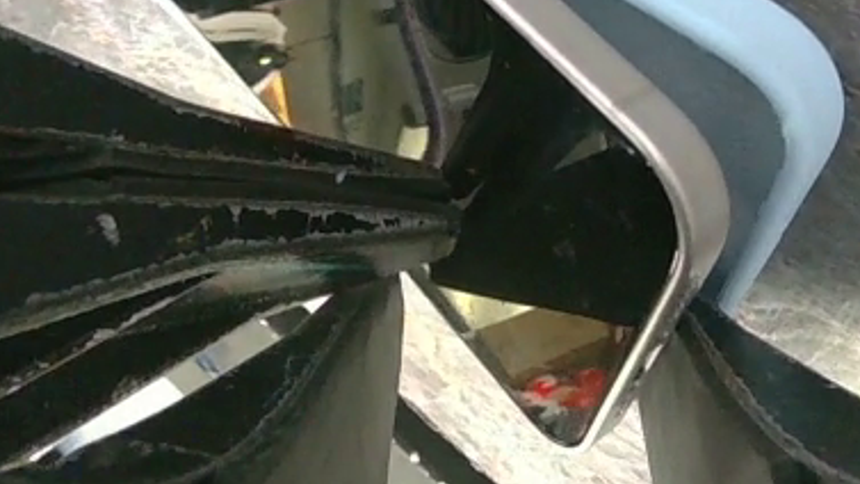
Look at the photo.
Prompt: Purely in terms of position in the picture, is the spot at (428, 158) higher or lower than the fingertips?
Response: higher

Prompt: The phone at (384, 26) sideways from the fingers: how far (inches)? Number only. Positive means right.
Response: -0.8

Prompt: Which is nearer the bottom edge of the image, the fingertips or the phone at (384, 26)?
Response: the fingertips

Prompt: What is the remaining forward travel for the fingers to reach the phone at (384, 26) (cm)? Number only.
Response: 2.0

